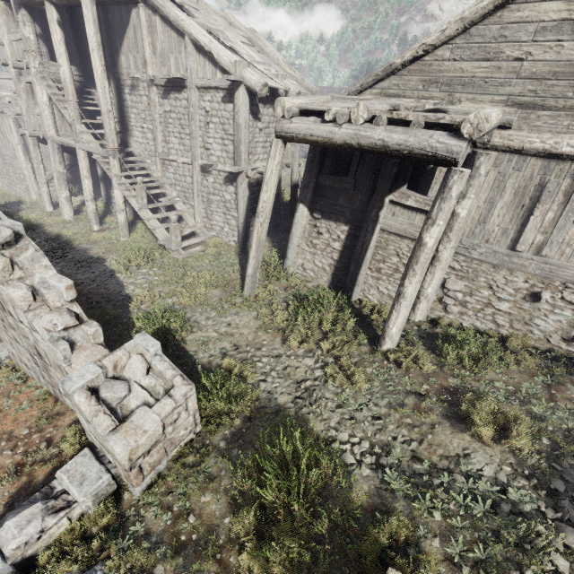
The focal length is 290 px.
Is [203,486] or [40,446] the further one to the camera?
[40,446]

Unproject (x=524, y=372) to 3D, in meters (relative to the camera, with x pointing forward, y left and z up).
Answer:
(6.27, -5.18, -1.87)

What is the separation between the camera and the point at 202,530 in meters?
3.98

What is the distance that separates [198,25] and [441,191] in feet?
38.6

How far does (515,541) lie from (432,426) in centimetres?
176

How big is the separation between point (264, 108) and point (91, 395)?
11.7m

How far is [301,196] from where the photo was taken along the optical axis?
974cm

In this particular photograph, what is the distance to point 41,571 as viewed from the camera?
143 inches

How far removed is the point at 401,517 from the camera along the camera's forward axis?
3.69m

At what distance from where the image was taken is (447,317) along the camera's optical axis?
8.15 m

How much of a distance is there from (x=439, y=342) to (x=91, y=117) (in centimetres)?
1878

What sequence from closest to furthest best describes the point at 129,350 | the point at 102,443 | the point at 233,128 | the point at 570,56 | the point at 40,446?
the point at 102,443, the point at 129,350, the point at 40,446, the point at 570,56, the point at 233,128

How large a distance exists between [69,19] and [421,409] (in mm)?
20195

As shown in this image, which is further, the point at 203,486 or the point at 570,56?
the point at 570,56

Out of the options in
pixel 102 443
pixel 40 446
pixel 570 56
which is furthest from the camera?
pixel 570 56

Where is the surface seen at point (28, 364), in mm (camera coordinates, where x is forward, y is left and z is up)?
(6352, 5726, -1717)

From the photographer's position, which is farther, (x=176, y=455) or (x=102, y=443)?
(x=176, y=455)

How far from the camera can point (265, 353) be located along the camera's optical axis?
7.43m

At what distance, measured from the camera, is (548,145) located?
19.8 ft

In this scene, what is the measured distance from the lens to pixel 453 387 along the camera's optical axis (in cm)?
599

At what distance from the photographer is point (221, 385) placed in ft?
21.3

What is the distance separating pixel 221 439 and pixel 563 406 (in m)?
6.34

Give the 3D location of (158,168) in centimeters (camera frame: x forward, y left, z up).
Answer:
(1373, 616, 568)
